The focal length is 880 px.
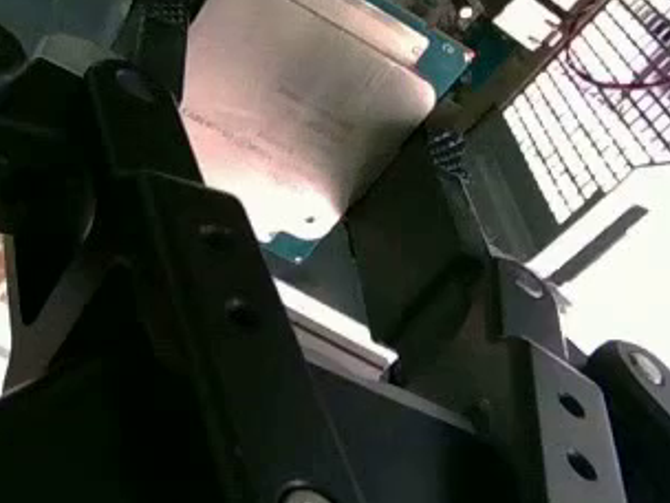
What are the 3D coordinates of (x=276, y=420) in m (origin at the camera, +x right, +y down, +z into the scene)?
(-0.005, 0.013, 0.070)

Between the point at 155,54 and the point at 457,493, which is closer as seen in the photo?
the point at 457,493

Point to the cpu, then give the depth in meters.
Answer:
(296, 87), 0.141 meters

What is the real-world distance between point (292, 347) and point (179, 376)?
1.1 cm

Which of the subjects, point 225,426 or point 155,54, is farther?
point 155,54

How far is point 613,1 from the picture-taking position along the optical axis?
0.332 m

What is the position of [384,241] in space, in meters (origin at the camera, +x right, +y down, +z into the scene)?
(0.008, -0.002, 0.147)

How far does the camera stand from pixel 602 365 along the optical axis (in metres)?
0.116

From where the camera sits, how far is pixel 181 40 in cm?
12.5

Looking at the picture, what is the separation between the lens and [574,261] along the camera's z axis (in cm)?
28.5

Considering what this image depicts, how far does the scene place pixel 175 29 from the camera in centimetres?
12.6

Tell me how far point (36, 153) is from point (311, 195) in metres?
0.063

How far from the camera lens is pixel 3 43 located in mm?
101

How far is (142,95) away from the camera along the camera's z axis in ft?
0.345

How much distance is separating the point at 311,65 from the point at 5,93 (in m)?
0.055

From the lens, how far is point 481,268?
0.418 ft

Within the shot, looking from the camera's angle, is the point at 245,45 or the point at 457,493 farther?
the point at 245,45
